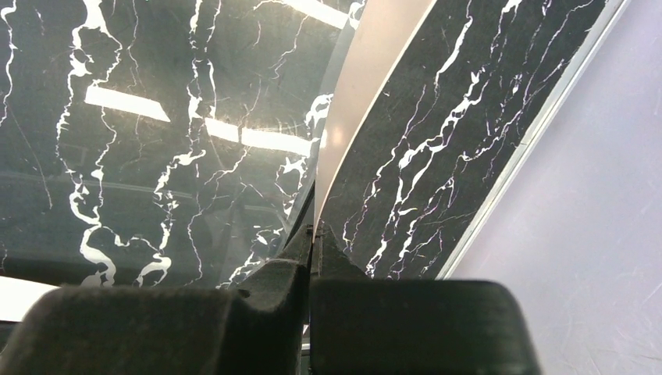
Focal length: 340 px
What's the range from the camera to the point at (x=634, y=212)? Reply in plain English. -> Around 340 mm.
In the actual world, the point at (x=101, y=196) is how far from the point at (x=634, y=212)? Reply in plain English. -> About 481 mm.
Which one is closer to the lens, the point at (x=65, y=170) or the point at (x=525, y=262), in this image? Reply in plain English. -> It looks like the point at (x=65, y=170) is nearer.
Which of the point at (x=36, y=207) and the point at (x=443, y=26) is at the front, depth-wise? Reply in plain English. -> The point at (x=36, y=207) is closer.
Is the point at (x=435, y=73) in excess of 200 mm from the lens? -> Yes.
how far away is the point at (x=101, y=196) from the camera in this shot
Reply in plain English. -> 236 mm, roughly.
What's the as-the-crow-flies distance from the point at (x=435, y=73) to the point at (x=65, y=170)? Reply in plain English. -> ~287 mm
